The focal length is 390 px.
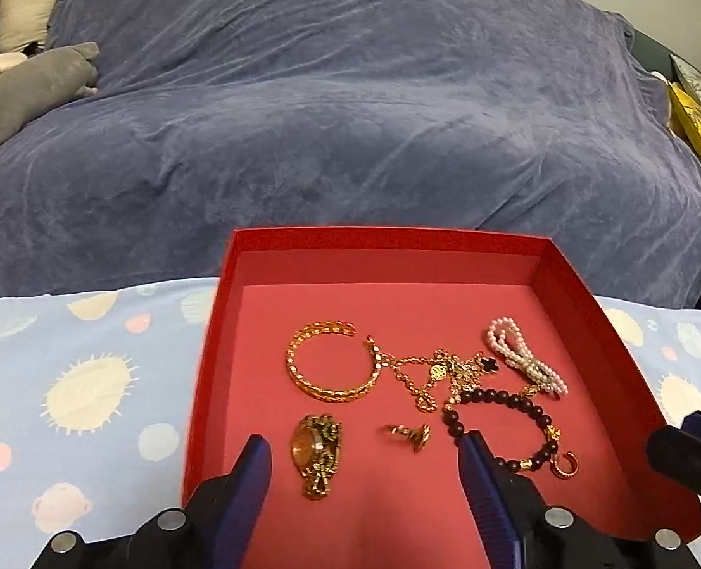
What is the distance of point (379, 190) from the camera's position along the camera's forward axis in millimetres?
668

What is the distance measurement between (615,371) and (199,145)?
2.182 ft

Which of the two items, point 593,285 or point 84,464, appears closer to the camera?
point 84,464

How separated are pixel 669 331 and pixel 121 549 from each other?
1.424ft

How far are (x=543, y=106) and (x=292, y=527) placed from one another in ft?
3.477

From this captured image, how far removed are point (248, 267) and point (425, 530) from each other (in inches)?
8.09

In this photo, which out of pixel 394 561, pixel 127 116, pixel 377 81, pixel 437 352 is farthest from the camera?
pixel 377 81

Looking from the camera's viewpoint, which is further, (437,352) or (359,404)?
(437,352)

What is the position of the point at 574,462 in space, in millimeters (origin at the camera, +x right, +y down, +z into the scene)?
(131, 100, 185)

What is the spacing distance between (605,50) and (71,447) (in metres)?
1.618

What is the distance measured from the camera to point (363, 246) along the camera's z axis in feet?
0.906

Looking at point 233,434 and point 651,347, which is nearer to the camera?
point 233,434

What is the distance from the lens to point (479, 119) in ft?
2.350

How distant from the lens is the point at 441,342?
10.04 inches

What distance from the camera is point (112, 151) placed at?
0.600 m

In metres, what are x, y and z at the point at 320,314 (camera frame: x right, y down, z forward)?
(-0.020, 0.020, 0.268)

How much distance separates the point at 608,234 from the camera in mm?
719

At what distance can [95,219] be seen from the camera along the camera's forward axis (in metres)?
0.636

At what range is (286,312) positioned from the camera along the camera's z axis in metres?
0.266

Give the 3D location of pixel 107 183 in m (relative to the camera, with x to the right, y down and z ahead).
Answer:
(-0.447, -0.203, 0.612)

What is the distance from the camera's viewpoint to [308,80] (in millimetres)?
815

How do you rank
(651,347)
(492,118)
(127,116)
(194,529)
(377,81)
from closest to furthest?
(194,529) → (651,347) → (127,116) → (492,118) → (377,81)

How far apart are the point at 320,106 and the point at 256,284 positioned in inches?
19.87
